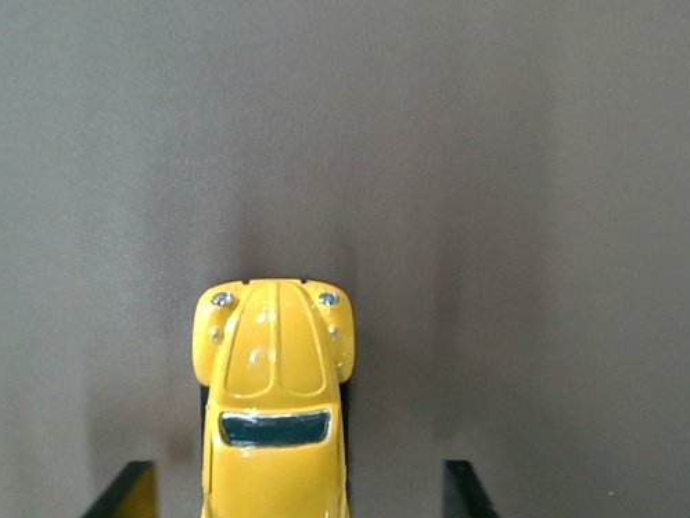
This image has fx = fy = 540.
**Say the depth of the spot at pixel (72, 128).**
Approximately 162 millimeters

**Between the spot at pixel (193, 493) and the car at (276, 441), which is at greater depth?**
The spot at pixel (193, 493)

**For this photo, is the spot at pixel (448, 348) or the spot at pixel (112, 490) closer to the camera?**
The spot at pixel (112, 490)

